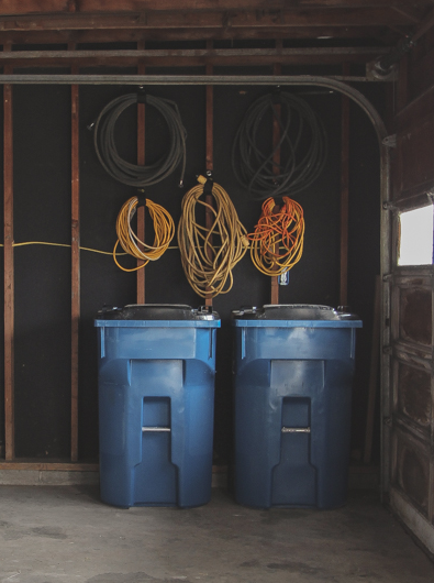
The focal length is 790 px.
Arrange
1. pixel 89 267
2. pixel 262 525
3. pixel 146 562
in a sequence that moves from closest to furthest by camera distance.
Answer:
pixel 146 562, pixel 262 525, pixel 89 267

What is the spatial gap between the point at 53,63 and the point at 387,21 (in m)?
2.01

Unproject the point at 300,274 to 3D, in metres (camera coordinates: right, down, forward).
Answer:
(0.52, -0.10, 5.10)

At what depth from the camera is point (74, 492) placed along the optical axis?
4.81m

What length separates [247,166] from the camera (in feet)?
16.3

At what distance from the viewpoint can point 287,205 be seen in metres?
4.97

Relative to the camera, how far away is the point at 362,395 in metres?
5.07

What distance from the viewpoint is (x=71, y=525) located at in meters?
4.10

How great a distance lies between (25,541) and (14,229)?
6.82 feet

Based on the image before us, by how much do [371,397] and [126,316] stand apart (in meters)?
1.64

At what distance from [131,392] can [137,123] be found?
1740 millimetres

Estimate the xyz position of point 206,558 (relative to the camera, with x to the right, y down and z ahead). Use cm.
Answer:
(-5, 123, 363)

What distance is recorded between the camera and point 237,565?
354cm

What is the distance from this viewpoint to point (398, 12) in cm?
434

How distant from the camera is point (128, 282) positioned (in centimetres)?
506

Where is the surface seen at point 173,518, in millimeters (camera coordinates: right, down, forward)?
(-239, 1230, 4253)

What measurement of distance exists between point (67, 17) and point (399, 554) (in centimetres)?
331

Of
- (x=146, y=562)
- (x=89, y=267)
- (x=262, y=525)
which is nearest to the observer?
(x=146, y=562)

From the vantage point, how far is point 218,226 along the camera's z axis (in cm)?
493

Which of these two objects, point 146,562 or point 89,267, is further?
point 89,267

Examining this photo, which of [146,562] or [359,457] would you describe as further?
[359,457]

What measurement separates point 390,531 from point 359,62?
278 centimetres
